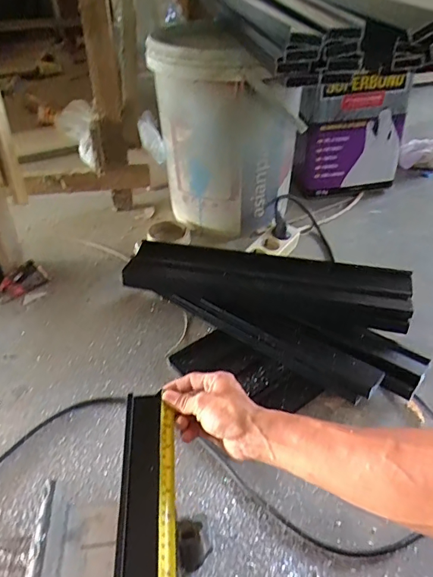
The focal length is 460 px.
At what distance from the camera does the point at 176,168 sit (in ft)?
3.075

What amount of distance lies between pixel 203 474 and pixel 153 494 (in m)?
0.120

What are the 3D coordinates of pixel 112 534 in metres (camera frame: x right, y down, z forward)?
(-0.100, 0.237, 0.441)

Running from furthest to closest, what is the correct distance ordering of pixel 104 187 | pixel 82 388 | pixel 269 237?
pixel 104 187 → pixel 269 237 → pixel 82 388

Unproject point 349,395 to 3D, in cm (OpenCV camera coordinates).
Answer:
(18.1, 14.6, 62.3)

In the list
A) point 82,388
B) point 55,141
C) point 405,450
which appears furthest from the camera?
point 55,141

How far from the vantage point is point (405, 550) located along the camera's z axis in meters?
0.493

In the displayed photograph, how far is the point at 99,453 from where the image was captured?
595 mm

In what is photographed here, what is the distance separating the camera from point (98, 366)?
2.336 feet

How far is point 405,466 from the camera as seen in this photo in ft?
1.275

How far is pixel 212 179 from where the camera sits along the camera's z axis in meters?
0.913

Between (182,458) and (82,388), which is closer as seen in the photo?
(182,458)

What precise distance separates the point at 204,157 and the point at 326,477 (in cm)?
64.0

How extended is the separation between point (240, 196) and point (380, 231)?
331 mm

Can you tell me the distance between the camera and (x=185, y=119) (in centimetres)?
84.3

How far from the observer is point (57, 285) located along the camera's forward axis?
2.858 ft

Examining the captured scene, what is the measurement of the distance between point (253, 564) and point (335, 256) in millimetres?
686

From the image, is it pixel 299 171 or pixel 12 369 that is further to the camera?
pixel 299 171

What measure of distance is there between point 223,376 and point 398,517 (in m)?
0.221

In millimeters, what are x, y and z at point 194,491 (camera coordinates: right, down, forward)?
(-27, 244, 551)

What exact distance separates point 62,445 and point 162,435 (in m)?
0.180

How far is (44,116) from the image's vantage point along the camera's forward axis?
58.02 inches

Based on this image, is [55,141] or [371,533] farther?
[55,141]
